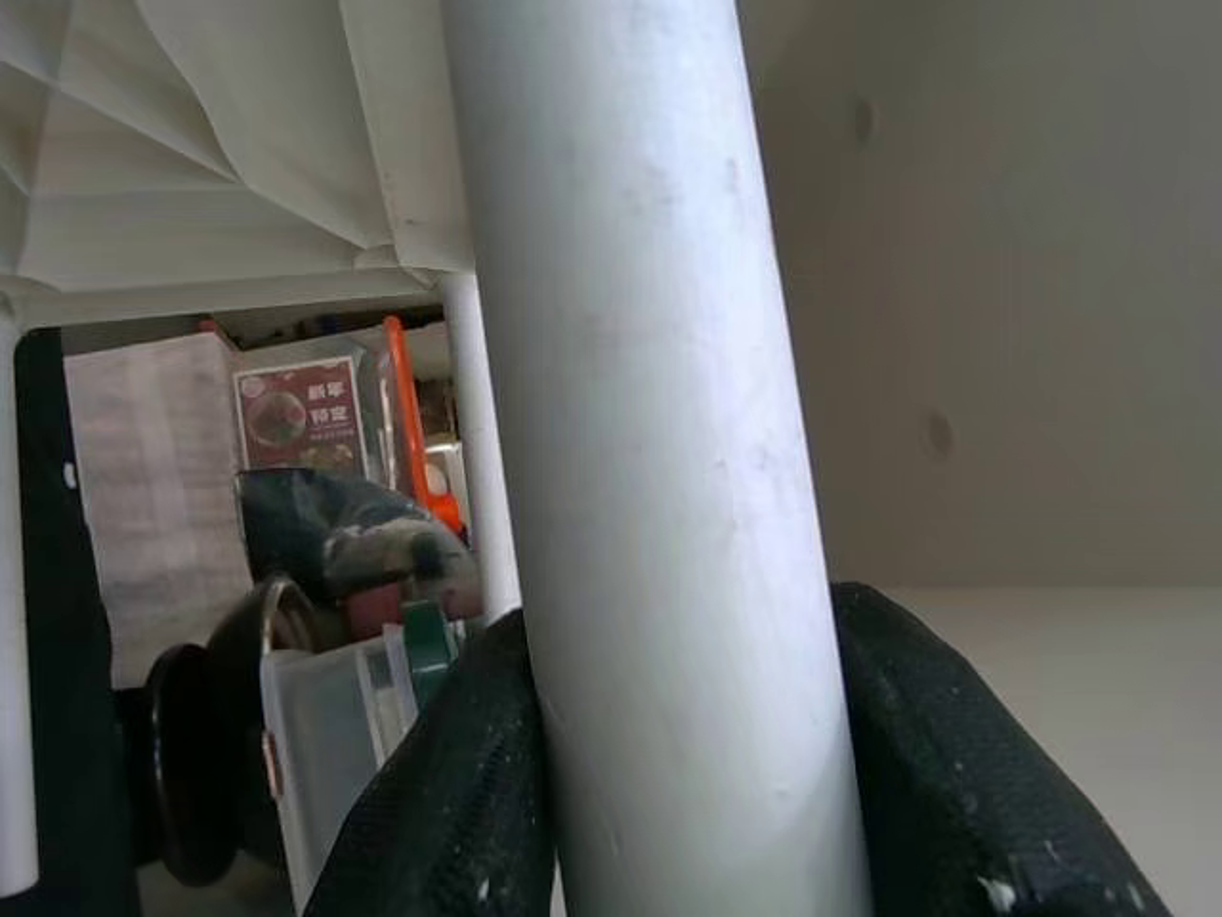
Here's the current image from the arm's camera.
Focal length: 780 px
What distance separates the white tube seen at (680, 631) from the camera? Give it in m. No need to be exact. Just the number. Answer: 0.07
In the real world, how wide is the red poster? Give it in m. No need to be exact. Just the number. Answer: 0.16
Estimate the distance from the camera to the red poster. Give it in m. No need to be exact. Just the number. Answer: 1.09
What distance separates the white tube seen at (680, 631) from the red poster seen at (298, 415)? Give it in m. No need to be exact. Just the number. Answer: 1.12
